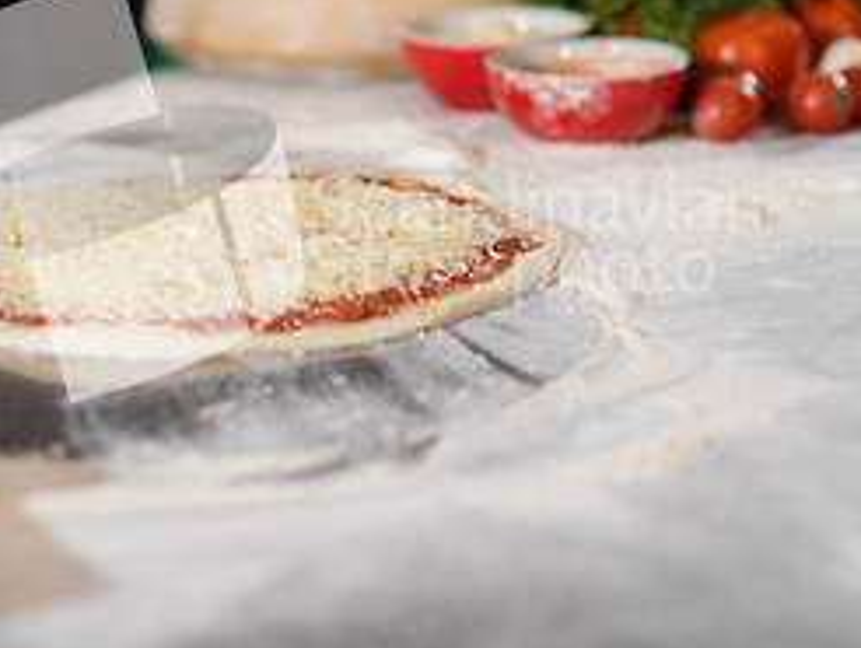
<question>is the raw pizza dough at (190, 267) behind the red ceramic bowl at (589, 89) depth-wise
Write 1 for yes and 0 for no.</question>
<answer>0</answer>
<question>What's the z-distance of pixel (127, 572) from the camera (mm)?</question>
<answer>roughly 1026 millimetres</answer>
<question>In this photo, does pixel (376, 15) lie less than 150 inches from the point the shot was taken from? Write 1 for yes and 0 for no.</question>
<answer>1</answer>
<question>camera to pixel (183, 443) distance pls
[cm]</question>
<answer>roughly 110.9 centimetres</answer>
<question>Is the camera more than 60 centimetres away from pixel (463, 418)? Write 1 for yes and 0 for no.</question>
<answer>1</answer>
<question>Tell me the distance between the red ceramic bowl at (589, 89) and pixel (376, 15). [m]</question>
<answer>roughly 0.194 metres</answer>
